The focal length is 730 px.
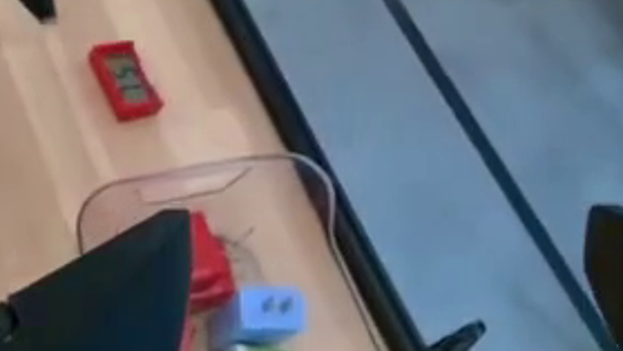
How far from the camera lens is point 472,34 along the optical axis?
2.293 metres

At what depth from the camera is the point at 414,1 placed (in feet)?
7.349

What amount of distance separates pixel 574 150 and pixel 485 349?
0.821m

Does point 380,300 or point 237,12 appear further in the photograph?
point 237,12

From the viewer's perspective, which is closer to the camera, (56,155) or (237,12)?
(56,155)

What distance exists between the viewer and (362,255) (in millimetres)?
577

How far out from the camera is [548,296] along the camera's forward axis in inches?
74.55

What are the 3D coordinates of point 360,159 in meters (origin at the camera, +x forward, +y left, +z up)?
(1.824, -0.123, 0.042)

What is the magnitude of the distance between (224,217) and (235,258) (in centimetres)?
3.2

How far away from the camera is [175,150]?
56.1 cm

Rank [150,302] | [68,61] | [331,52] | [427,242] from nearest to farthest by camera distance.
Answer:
[150,302]
[68,61]
[427,242]
[331,52]

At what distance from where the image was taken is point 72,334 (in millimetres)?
70

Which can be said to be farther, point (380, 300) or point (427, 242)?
point (427, 242)

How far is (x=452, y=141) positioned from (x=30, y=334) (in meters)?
1.991

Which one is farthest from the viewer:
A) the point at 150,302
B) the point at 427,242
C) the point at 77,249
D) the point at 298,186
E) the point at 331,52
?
the point at 331,52

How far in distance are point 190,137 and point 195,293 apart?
0.487 ft

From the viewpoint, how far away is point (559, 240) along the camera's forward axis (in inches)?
79.33

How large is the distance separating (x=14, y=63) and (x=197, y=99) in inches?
5.54

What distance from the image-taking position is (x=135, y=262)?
8.7 cm

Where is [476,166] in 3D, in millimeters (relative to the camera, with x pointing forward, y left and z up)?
(2005, -458, 27)

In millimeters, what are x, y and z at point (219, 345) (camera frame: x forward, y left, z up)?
(487, 60, -110)

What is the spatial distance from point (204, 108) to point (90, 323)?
1.734ft

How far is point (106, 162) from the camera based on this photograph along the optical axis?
53.0 centimetres
